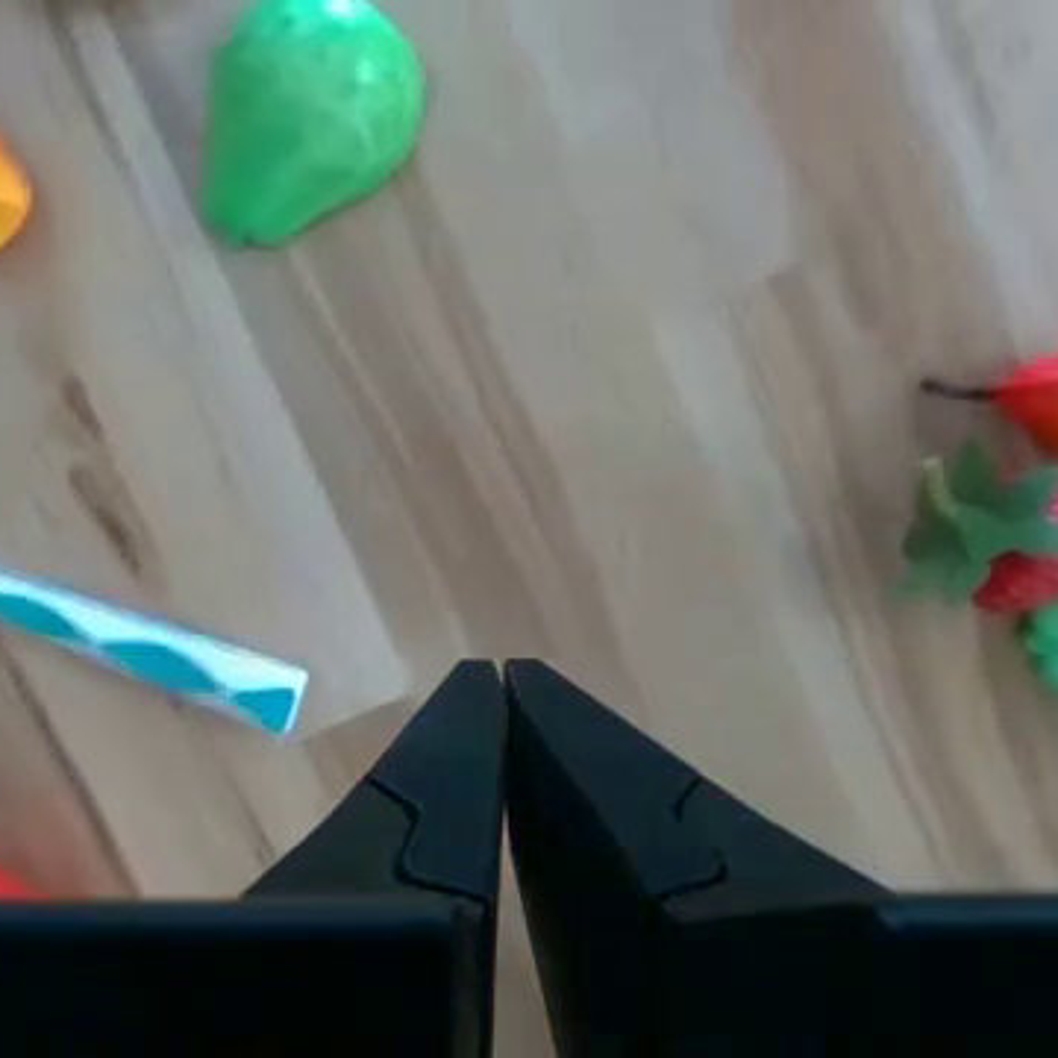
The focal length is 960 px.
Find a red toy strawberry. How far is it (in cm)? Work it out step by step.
Pixel: (1000, 542)
Endpoints: (984, 606), (1021, 473)
Apparent size = sqrt((1021 - 984)**2 + (606 - 473)**2) = 138 px
Physical size ~ 3.0 cm
Distance from the camera = focal length * physical size / apparent size = 960 * 3.0 / 138 = 20.9 cm
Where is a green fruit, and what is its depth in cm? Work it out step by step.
Pixel: (321, 92)
Endpoints: (210, 121), (421, 121)
Apparent size = 421 - 210 = 211 px
Physical size ~ 4.9 cm
Distance from the camera = focal length * physical size / apparent size = 960 * 4.9 / 211 = 22.3 cm
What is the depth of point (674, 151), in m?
0.224
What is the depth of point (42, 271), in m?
0.233
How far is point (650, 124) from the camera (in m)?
0.224
